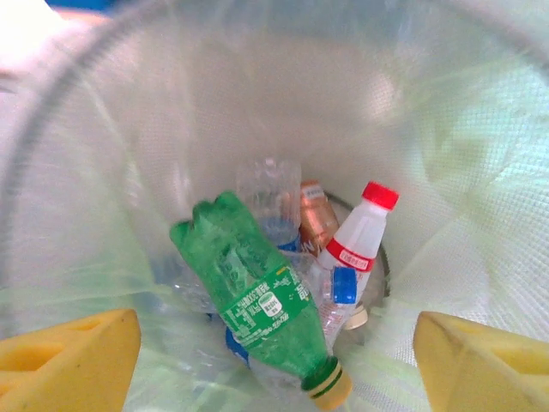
If the gripper moved right, as seen from its wrist camera, would that carry it toward the red cap at (360, 236)?
A: no B: yes
B

Would the bin at (446, 172) have to move leftward in the picture to reach its centre?
A: yes B: no
A

